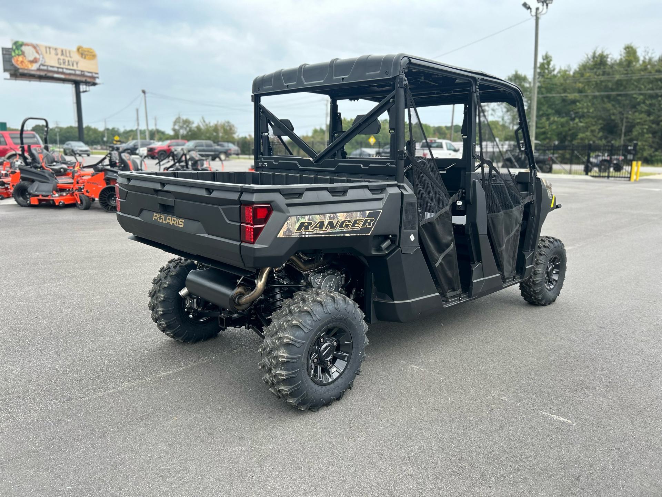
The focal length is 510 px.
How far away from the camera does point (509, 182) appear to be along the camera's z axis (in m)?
4.98

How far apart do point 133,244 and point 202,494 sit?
7.21 metres

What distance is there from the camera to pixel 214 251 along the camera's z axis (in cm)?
330

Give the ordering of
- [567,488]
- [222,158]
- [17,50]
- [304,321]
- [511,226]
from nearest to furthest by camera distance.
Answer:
1. [567,488]
2. [304,321]
3. [511,226]
4. [222,158]
5. [17,50]

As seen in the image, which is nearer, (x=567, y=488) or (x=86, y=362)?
(x=567, y=488)

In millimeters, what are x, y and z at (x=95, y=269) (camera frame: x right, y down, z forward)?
(-3310, 289, 7145)

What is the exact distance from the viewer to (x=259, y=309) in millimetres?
3902

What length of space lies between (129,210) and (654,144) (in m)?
54.4

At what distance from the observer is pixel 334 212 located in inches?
132

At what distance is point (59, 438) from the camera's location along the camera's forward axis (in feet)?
10.00

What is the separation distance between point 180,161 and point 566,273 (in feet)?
38.0

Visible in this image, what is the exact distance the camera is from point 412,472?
2762 millimetres

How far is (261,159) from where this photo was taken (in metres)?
5.08

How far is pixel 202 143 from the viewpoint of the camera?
43281mm

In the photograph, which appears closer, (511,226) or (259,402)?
(259,402)

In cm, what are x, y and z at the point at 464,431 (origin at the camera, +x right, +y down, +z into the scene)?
(83, 114, 317)

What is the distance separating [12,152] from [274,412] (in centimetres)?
2142

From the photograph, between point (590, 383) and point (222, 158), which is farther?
point (222, 158)

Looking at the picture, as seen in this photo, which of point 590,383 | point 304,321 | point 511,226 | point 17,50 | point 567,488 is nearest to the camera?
point 567,488

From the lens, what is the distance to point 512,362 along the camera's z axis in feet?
13.9

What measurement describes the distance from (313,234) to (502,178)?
7.94 ft

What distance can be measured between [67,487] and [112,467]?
0.77 ft

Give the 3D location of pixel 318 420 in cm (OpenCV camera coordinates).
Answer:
(-8, 112, 331)
